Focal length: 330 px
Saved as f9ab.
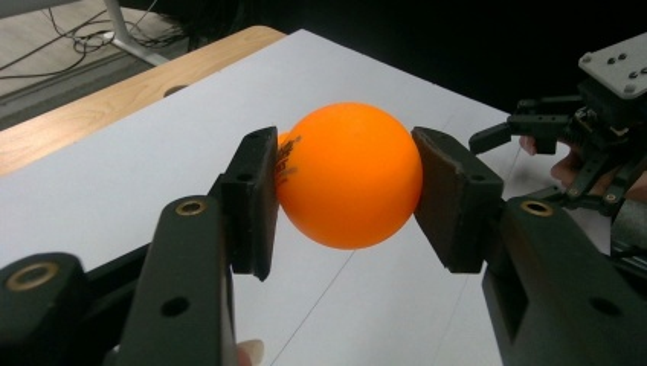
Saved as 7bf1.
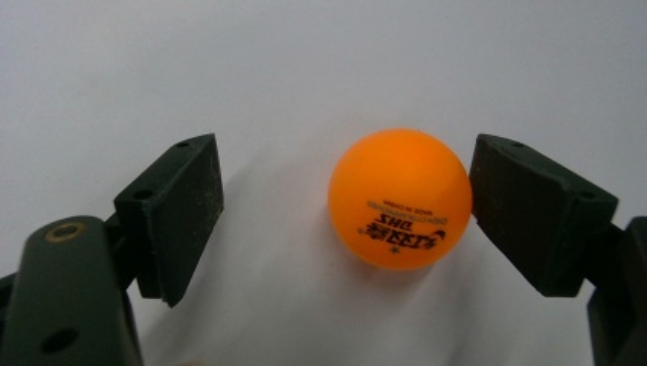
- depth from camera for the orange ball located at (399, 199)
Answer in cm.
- Approximately 7.7 centimeters.
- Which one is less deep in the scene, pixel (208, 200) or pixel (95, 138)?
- Pixel (208, 200).
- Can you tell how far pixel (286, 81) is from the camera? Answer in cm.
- Approximately 13.0 centimeters.
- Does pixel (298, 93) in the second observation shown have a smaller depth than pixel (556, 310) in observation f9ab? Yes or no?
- No.
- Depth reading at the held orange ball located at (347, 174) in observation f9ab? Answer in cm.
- Approximately 8.9 centimeters.
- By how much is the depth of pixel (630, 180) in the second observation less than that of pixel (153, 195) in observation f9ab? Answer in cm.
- 17.3 centimeters.
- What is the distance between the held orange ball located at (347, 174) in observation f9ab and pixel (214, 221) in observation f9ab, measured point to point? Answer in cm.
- Approximately 3.6 centimeters.
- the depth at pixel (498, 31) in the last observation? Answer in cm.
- Approximately 15.5 centimeters.
